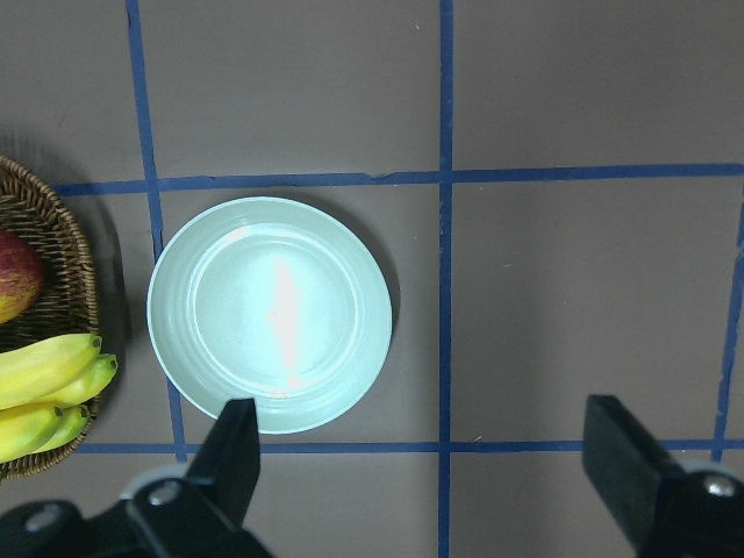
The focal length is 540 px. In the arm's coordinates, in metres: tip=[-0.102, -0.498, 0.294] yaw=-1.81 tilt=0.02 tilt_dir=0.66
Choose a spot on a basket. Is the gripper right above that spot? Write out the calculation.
Basket: at (70, 250)
Where the gripper would land: (408, 254)
Offset right in the picture ≈ -0.278 m
Offset up in the picture ≈ 0.008 m
Picture right, in the arm's axes = (cos(yaw), sin(yaw)) = (cos(-1.81), sin(-1.81)) = (-0.237, -0.972)
Picture up, in the arm's axes = (-sin(yaw), cos(yaw)) = (0.972, -0.237)
Move = offset right × picture right + offset up × picture up = -0.278 × (-0.237, -0.972) + 0.008 × (0.972, -0.237) = (0.074, 0.268) m
Goal = tip + move = (-0.102, -0.498) + (0.074, 0.268) = (-0.028, -0.230) m
Distance to move = √(0.074² + 0.268²) = 0.278 m
Lined up (within 0.02 m)? 0.278 ≥ 0.02, so no
